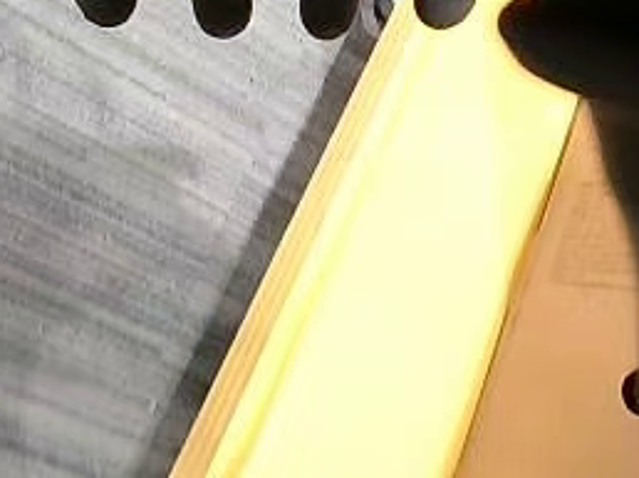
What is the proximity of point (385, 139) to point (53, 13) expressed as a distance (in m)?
0.29

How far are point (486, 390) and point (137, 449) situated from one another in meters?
0.27

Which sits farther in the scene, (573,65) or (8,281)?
(8,281)

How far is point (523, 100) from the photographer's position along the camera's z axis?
0.52m

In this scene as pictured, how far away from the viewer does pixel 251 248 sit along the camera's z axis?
644mm

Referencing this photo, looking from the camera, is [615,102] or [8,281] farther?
[8,281]

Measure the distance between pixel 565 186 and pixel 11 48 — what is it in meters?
0.41

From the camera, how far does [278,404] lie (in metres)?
0.44

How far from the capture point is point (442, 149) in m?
0.49

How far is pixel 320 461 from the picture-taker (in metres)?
0.45

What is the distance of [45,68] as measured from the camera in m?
0.56

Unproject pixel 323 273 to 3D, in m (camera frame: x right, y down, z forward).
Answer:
(0.001, 0.019, 0.452)

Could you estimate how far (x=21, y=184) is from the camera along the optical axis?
548 mm

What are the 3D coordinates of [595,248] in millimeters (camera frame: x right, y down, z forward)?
(167, 4, 475)

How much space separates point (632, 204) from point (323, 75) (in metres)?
0.63

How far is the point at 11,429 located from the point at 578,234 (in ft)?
1.36

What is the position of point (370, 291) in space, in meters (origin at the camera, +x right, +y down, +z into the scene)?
(0.030, 0.030, 0.464)

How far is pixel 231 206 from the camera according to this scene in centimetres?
63.3

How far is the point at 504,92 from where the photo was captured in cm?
51.5

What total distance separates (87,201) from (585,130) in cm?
36.8

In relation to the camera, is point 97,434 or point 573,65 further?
point 97,434
